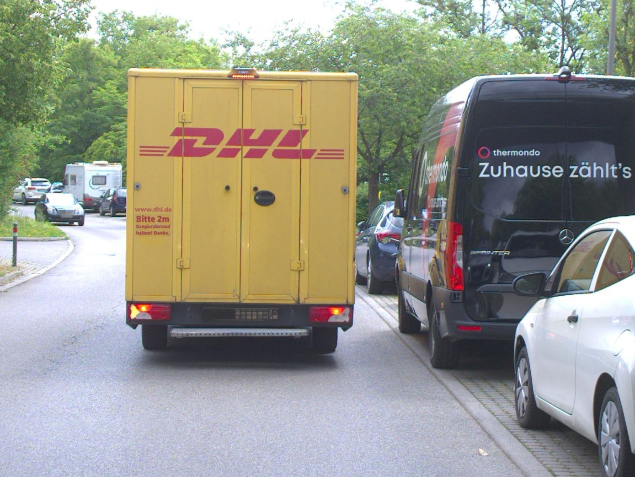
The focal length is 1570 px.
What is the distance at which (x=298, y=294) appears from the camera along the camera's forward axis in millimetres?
13844

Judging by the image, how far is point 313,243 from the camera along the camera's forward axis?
13.8 m

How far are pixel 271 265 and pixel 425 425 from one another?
3182 mm

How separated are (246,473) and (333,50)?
94.5 feet

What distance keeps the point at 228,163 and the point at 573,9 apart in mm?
51021

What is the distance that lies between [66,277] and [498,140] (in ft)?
56.6

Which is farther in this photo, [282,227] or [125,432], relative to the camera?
[282,227]

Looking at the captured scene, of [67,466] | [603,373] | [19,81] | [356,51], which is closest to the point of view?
[603,373]

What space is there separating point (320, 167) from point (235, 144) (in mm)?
774

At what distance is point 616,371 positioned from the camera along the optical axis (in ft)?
26.8

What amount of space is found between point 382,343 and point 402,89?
19.1 m

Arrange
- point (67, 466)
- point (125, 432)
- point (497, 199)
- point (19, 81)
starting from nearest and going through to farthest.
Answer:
point (67, 466), point (125, 432), point (497, 199), point (19, 81)

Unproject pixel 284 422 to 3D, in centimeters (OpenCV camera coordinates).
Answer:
(-24, 129, 1106)

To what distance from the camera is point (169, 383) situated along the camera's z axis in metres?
13.5

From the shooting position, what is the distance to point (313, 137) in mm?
13815

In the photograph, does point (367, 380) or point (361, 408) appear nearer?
point (361, 408)

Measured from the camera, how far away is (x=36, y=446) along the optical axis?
9727 mm

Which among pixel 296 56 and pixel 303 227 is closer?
pixel 303 227

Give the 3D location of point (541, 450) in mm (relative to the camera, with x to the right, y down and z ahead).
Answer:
(1406, 1315, 9837)

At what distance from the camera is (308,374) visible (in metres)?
14.1

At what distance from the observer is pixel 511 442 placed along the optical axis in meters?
10.0

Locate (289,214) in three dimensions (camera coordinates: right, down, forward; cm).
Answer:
(-25, -21, 1383)

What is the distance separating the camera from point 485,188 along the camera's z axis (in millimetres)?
12970
